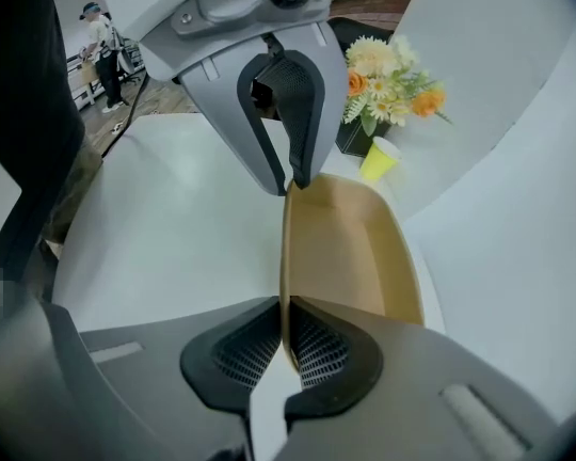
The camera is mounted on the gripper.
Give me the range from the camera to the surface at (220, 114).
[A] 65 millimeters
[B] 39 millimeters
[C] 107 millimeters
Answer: [A]
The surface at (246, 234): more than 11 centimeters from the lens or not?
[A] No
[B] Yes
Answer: [B]
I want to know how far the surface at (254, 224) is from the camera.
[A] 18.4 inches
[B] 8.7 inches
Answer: [B]
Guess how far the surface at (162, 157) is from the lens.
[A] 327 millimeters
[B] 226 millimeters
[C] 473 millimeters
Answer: [B]
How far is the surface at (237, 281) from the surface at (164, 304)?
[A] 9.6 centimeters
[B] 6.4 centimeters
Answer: [A]
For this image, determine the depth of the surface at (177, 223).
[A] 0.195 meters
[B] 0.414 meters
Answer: [A]
